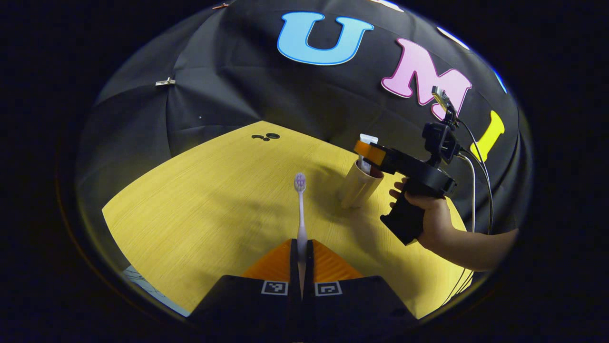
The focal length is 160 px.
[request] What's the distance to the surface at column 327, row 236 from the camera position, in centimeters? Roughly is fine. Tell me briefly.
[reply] The range from the camera to the surface at column 327, row 236 is 28 centimeters.
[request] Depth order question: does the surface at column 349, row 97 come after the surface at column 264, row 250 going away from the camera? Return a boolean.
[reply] True
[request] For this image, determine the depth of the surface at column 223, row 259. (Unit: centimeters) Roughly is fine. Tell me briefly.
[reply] The depth of the surface at column 223, row 259 is 18 centimeters.
